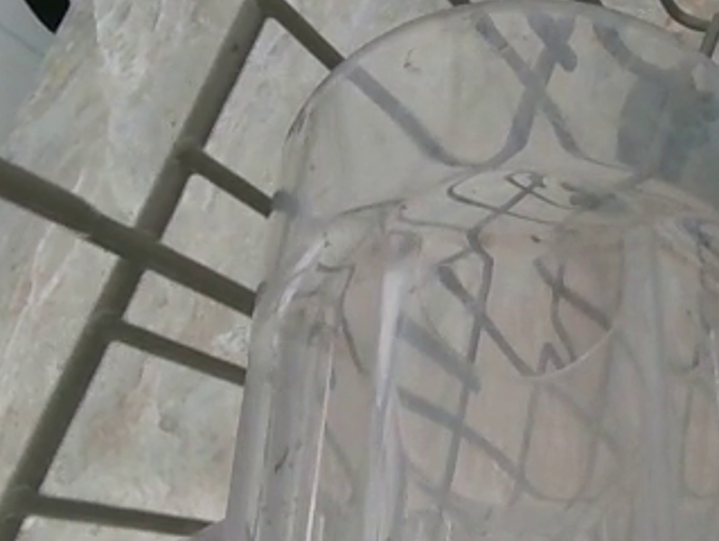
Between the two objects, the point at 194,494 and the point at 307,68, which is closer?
the point at 194,494

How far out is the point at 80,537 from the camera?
14.69 inches

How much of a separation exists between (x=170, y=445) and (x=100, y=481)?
0.039 meters

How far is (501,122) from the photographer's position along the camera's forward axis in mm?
106

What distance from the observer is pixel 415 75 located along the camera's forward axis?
114mm

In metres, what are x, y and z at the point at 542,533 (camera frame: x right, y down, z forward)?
(0.017, 0.024, 0.078)

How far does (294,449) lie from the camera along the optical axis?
0.299 ft

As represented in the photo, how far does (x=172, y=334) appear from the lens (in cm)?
38.8

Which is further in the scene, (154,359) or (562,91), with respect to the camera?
(154,359)

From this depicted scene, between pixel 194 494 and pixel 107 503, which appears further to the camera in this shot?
pixel 107 503

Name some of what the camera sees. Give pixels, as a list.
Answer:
- held clear cup [535,474]

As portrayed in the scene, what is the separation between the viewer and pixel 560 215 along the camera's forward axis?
0.317ft

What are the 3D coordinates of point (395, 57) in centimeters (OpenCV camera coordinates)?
(0.5, -2.7, 11.7)

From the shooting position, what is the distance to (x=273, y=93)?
412 millimetres

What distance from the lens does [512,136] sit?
0.104 meters

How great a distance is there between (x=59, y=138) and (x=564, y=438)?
0.457 metres

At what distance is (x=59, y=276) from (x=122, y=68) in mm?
116

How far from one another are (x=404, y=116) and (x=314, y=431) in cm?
4.1
